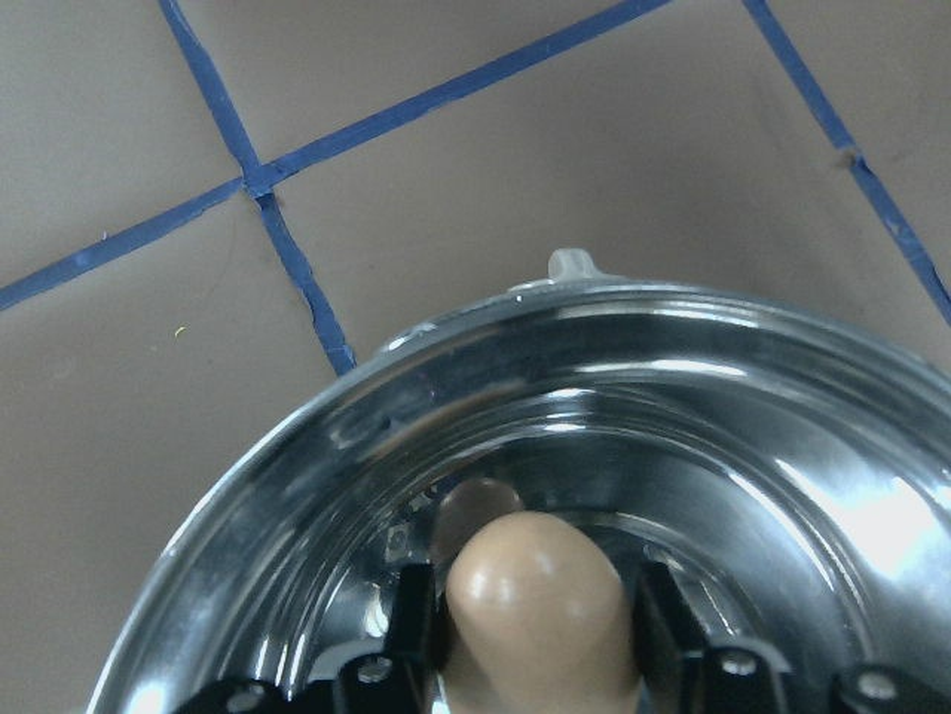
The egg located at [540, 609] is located 2.7 centimetres from the end effector's fingertips.
